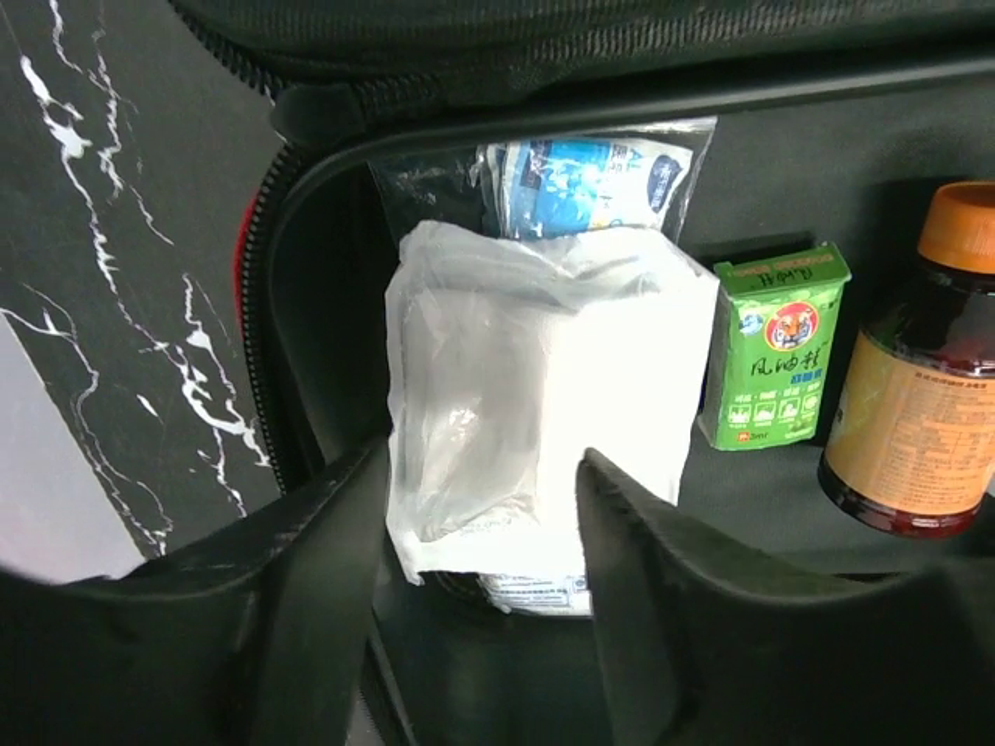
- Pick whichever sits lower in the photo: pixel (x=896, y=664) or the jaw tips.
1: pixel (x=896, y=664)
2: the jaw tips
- 1
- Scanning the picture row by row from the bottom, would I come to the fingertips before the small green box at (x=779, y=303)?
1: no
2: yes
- 2
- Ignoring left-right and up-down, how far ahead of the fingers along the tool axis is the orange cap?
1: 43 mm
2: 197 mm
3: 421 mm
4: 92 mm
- 1
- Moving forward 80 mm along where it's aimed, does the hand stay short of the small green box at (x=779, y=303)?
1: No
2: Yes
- 1
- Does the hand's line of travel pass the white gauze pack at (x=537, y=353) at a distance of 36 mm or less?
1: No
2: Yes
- 2
